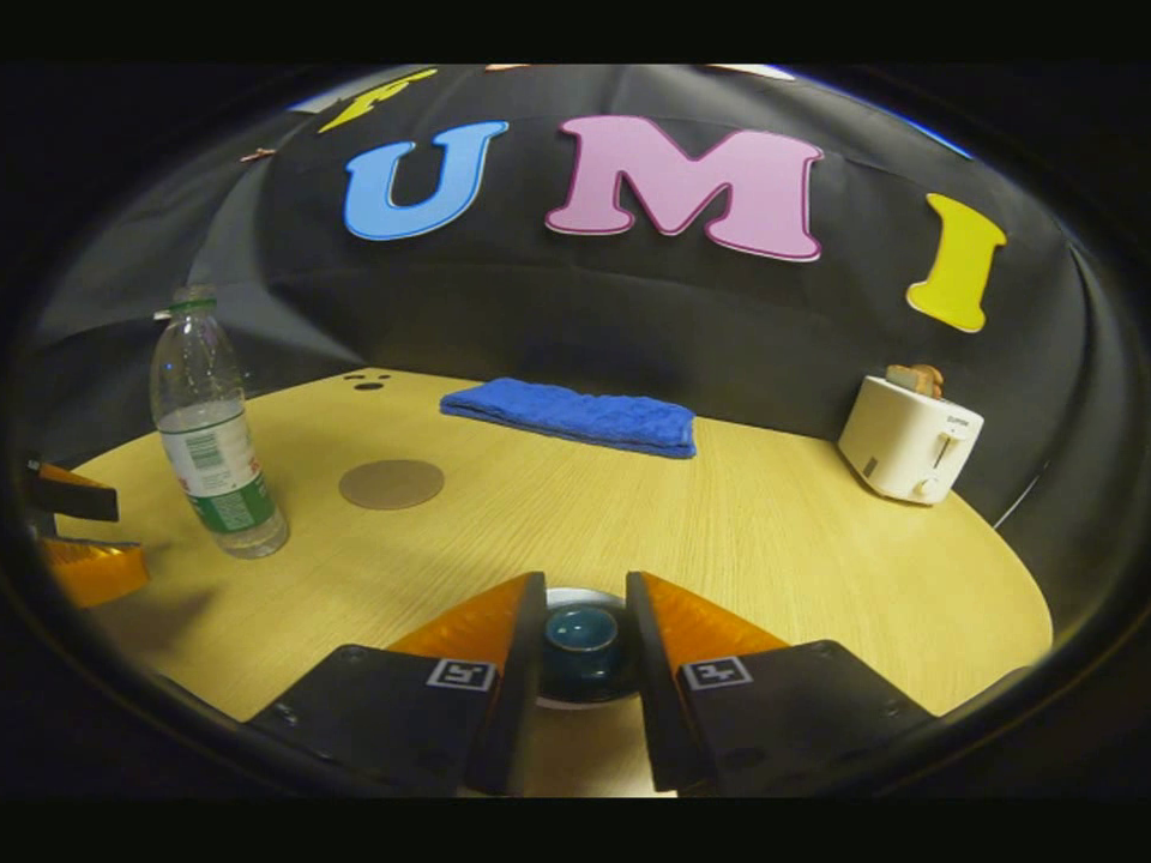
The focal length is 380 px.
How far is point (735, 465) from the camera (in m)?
0.481
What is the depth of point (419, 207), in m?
0.526
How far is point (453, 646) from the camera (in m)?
0.085
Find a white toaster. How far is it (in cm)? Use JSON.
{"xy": [908, 438], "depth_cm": 36.6}
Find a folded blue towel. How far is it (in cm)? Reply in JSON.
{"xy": [572, 417], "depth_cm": 54.3}
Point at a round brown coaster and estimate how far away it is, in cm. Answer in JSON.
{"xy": [392, 483], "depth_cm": 35.1}
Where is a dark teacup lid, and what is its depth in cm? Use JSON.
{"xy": [582, 631], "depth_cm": 11.1}
